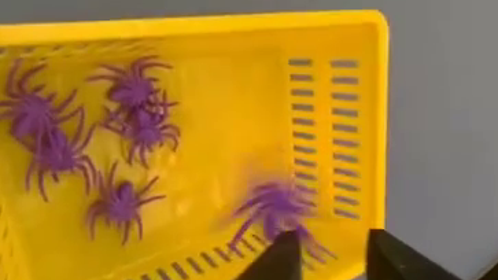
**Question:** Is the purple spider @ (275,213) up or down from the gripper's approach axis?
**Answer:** The gripper should go down.

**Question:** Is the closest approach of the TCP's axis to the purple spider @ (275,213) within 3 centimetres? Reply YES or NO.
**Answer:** NO

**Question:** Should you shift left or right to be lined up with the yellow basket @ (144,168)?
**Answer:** Pretty sure it's left.

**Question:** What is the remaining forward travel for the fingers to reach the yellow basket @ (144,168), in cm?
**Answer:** 8.2 centimetres or so.

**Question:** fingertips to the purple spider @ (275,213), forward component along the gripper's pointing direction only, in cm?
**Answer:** About 11.4 centimetres, forward only.

